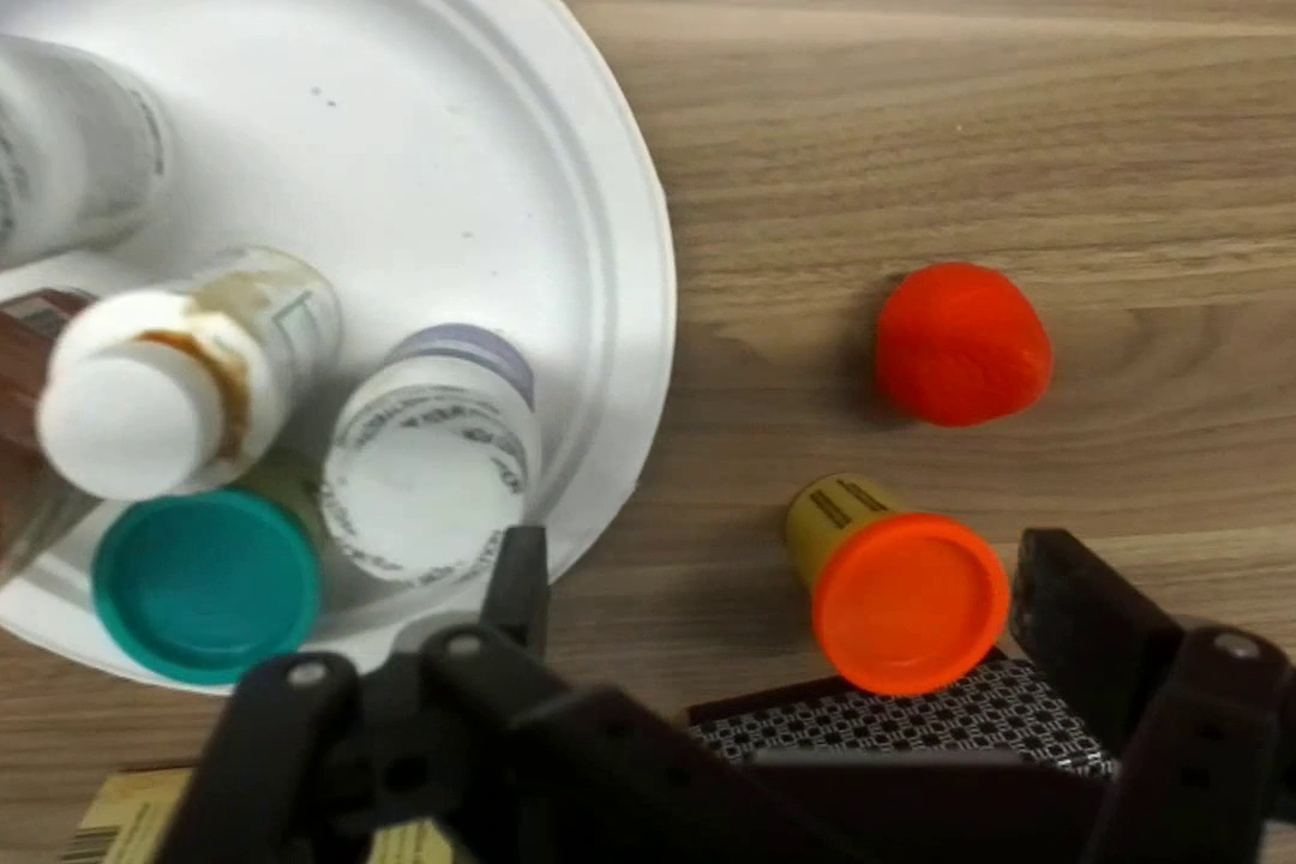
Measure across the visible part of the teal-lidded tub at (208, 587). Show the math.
Physical span ≈ 5.1 cm
Edge pixels: (94, 608), (319, 572)
Span in the image = √((319 - 94)² + (608 - 572)²) = 228 px
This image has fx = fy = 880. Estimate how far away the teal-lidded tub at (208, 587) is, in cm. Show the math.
Distance from the camera = focal length × physical span / span in the image = 880 × 5.1 / 228 = 19.7 cm
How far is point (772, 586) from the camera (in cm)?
28.6
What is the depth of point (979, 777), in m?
0.094
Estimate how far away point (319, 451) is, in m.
0.254
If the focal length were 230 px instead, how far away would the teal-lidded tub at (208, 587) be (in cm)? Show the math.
Distance from the camera = focal length × physical span / span in the image = 230 × 5.1 / 228 = 5.1 cm
